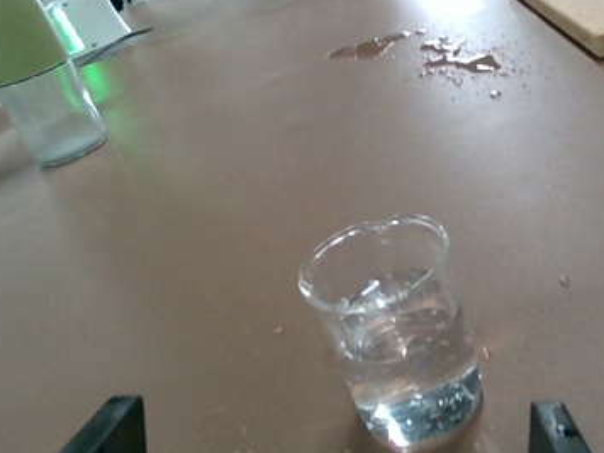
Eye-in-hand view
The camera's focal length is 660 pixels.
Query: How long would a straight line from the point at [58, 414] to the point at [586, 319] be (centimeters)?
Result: Roughly 22.0 centimeters.
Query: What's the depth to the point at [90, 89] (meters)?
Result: The depth is 0.925 meters.
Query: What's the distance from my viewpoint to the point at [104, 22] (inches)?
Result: 45.8 inches.
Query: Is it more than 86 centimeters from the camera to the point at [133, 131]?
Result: nope
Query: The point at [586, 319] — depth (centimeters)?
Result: Looks like 23.0 centimeters.
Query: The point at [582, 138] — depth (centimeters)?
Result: 34.4 centimeters from the camera.
